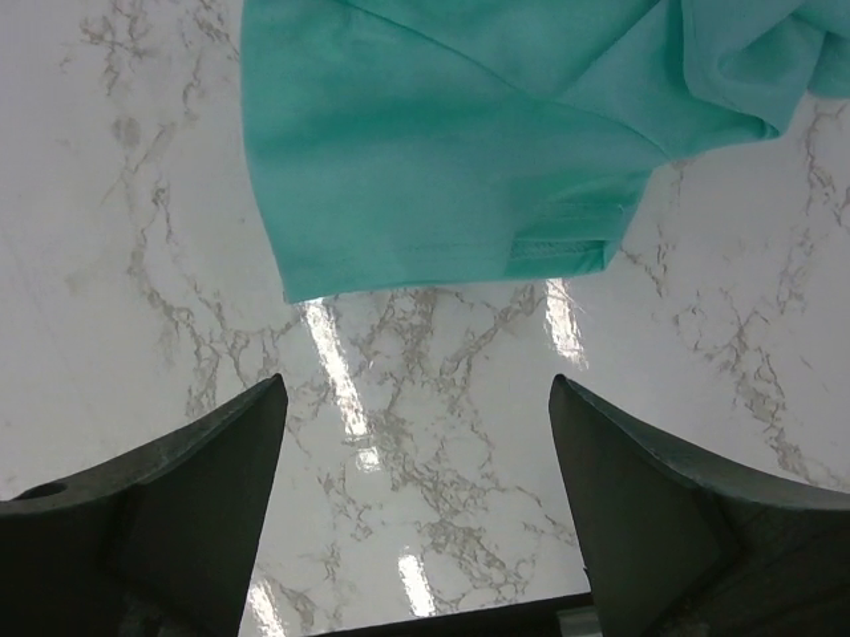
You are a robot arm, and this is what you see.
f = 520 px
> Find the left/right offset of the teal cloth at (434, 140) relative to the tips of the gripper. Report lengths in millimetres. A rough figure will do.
7 mm to the right
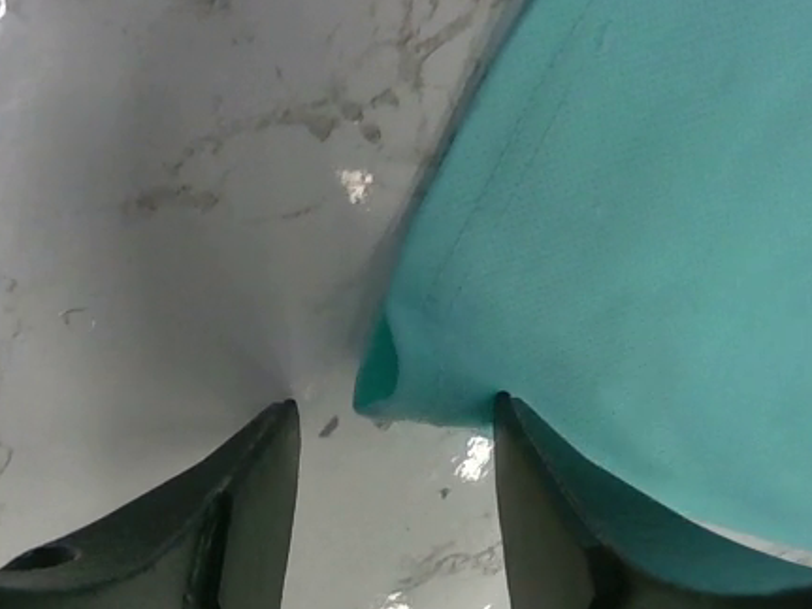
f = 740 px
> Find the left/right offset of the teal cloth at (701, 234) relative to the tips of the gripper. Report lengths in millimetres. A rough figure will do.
70 mm to the right
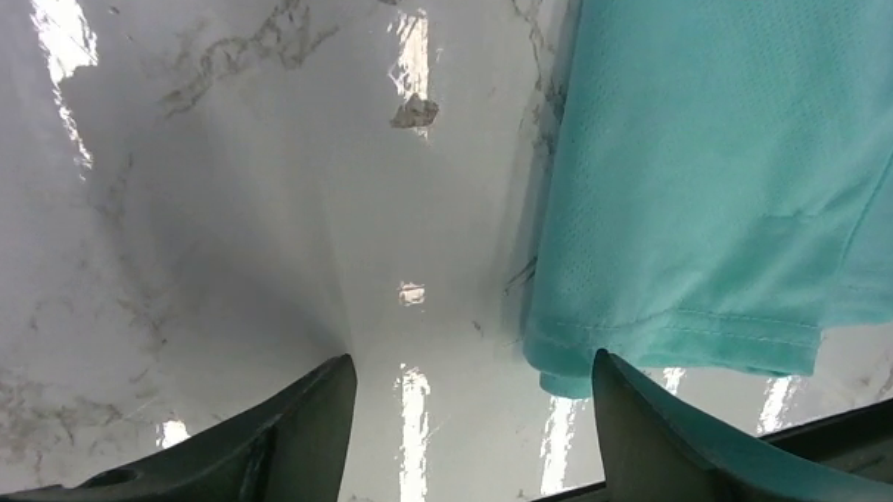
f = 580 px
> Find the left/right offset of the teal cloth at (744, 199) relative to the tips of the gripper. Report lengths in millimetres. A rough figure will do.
79 mm to the right
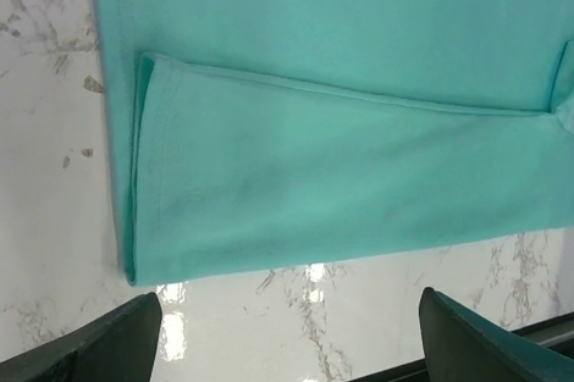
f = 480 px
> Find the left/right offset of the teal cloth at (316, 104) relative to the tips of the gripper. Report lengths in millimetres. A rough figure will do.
18 mm to the right
